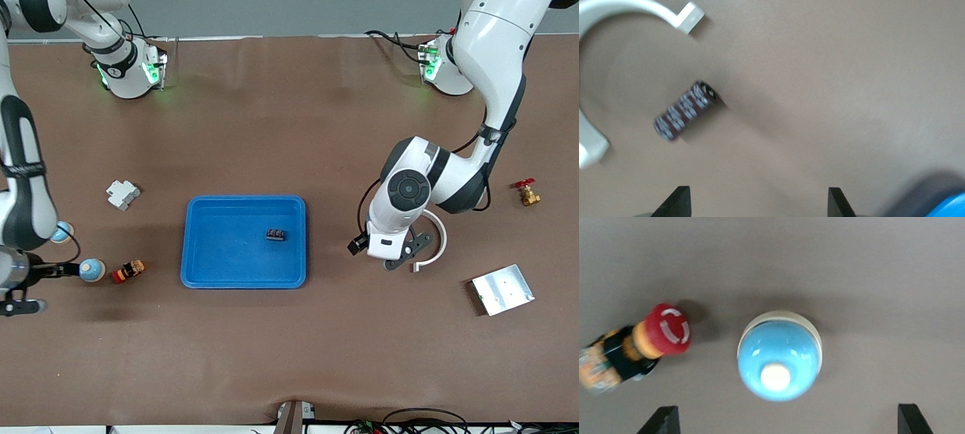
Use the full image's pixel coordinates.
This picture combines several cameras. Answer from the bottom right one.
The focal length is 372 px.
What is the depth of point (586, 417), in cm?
31.0
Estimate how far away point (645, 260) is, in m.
0.274
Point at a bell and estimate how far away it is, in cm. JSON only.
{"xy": [777, 357], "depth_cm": 25.4}
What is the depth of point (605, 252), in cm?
27.3
